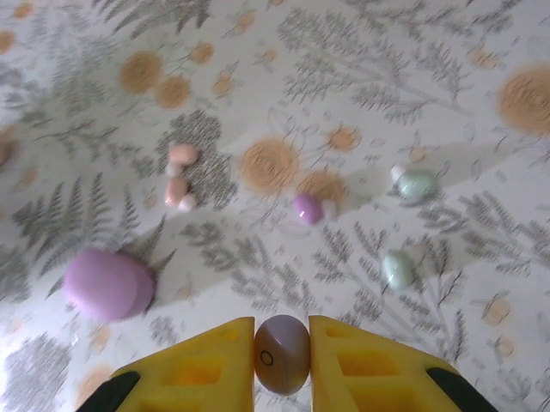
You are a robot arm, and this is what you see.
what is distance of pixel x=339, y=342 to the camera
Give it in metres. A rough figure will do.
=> Close to 0.07 m.
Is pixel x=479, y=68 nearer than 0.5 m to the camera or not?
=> yes
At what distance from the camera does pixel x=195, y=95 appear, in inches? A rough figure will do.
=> It's about 10 in away.
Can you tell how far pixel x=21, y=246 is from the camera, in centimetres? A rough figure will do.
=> It's about 27 cm away.
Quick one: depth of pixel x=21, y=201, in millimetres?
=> It's 281 mm away.
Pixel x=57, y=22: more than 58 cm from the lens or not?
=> no
